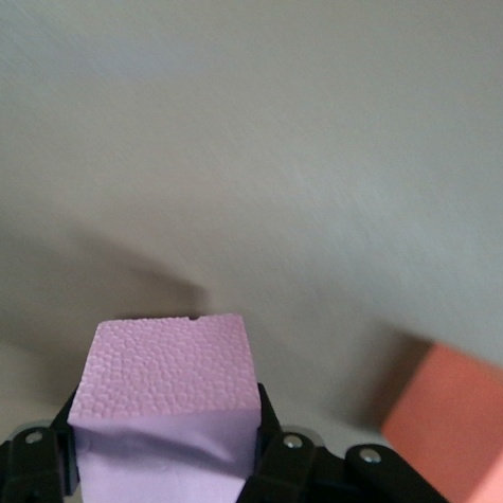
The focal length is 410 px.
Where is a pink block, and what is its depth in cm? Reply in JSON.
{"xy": [165, 417], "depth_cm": 11.8}
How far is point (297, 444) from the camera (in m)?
0.112
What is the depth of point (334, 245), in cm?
19.3
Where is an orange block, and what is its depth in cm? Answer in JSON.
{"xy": [460, 424], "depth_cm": 18.7}
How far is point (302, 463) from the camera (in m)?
0.104
